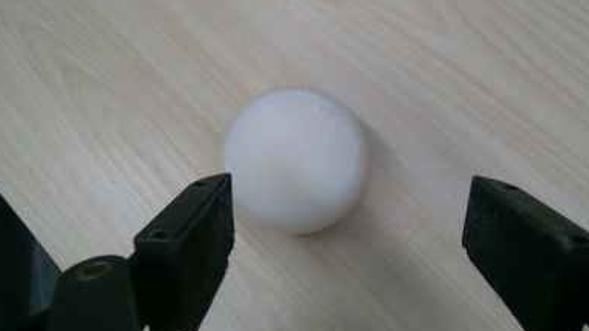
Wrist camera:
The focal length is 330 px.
Need depth of the white ball from the camera. Say it as you would aloud.
=> One hundred forty-one millimetres
How wide must the gripper open to fit around the white ball? Say it as you would aloud.
=> Sixty millimetres
